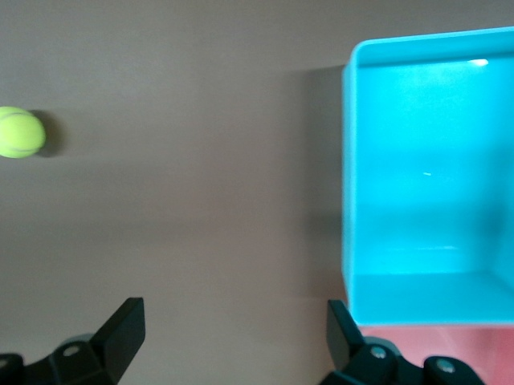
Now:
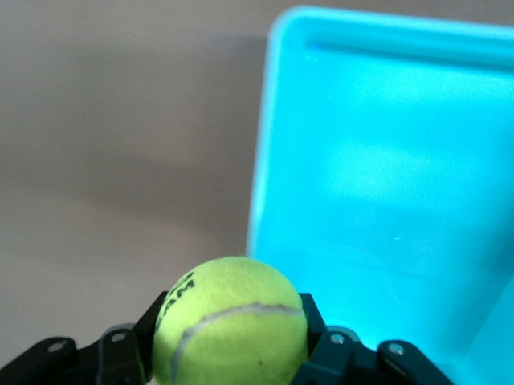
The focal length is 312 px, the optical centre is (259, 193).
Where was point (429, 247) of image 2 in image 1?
[430, 174]
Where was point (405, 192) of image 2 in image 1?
[405, 139]
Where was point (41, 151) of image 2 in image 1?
[157, 165]
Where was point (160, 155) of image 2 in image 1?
[242, 149]
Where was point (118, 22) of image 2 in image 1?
[211, 70]
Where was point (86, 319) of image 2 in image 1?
[188, 303]
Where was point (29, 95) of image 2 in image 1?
[151, 128]
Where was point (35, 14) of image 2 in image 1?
[159, 76]
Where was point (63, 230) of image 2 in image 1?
[171, 225]
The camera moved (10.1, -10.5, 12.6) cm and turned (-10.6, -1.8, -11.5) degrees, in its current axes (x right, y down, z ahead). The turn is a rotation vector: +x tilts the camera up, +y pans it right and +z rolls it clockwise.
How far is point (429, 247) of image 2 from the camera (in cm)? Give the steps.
In image 1: (430, 174)
Lens distortion: small
Corrected for the turn = (430, 174) rotated by (10.6, 1.8, 11.5) degrees = (453, 152)
Shift in y = 152 - 247 = -95 px
Pixels from centre = 152 - 193 = -41 px
Depth = (focal length × move down - pixels from centre × move ahead) / shift = (312 × (-10.5) - (-41) × 12.6) / (-95) = (-3276 - (-516.6)) / (-95) = -2759.4 / (-95) = 29.0 cm
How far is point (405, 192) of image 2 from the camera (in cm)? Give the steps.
In image 1: (405, 139)
Lens distortion: small
Corrected for the turn = (405, 139) rotated by (10.6, 1.8, 11.5) degrees = (438, 110)
Shift in y = 110 - 192 = -82 px
Pixels from centre = 110 - 193 = -83 px
Depth = (focal length × move down - pixels from centre × move ahead) / shift = (312 × (-10.5) - (-83) × 12.6) / (-82) = (-3276 - (-1045.8)) / (-82) = -2230.2 / (-82) = 27.2 cm
